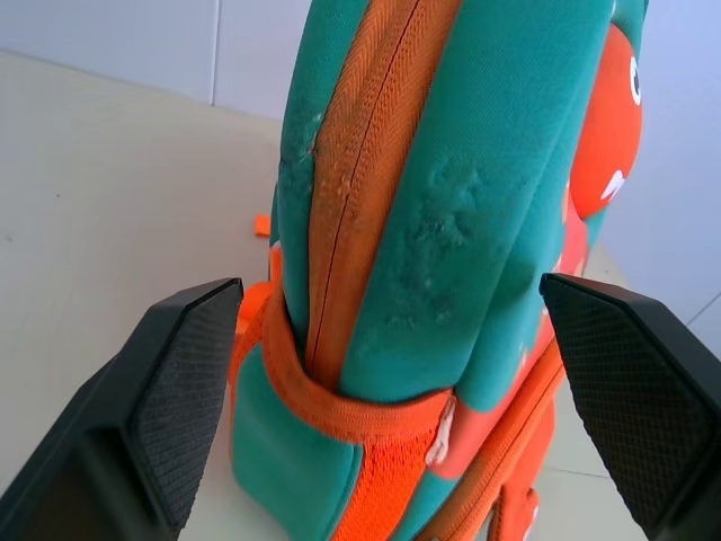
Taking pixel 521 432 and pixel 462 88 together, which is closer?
pixel 462 88

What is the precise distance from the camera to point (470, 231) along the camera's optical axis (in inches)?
3.29

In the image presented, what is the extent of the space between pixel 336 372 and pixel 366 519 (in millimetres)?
50

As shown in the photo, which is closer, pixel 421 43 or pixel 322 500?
pixel 421 43

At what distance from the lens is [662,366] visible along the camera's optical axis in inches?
2.54

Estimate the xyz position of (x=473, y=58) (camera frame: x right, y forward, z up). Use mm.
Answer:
(21, 79, 38)

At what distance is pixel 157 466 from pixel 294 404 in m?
0.049

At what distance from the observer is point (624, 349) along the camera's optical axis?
2.85 inches

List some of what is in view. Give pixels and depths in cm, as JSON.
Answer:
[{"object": "backpack", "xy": [450, 213], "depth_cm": 8.3}]

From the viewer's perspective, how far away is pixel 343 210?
88 mm

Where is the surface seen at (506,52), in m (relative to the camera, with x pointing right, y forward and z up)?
(0.027, 0.078, 0.038)

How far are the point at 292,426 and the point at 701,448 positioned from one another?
84 millimetres

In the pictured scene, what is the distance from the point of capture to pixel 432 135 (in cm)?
8.3

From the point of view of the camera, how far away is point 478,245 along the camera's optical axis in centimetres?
8.5

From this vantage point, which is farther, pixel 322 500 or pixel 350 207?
pixel 322 500

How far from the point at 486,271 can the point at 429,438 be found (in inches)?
1.96

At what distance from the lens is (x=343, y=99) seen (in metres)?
0.086

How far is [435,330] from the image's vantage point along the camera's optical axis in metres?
0.089
